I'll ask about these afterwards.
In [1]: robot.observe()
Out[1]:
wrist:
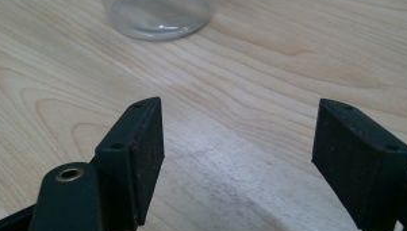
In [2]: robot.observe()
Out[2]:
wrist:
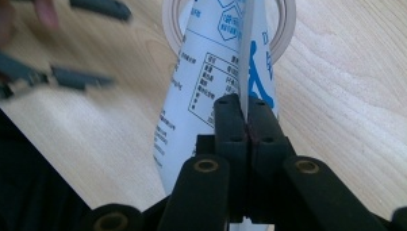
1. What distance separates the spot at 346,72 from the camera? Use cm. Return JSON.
{"answer_cm": 25.8}
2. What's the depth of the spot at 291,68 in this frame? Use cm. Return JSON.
{"answer_cm": 25.9}
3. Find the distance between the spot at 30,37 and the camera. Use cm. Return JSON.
{"answer_cm": 26.9}
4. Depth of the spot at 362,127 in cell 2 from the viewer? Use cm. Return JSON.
{"answer_cm": 25.7}
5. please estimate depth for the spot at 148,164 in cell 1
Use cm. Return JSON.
{"answer_cm": 8.3}
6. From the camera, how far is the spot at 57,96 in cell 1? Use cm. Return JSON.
{"answer_cm": 16.7}
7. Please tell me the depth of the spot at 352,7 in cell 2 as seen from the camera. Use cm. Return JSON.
{"answer_cm": 25.7}
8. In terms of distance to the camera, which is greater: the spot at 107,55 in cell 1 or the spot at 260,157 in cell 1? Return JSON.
{"answer": "spot at 107,55 in cell 1"}
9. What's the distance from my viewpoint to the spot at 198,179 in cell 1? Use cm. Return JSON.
{"answer_cm": 13.6}
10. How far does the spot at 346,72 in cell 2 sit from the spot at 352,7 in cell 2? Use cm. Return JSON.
{"answer_cm": 5.9}
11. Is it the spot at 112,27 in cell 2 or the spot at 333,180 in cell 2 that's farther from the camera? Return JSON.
{"answer": "spot at 112,27 in cell 2"}
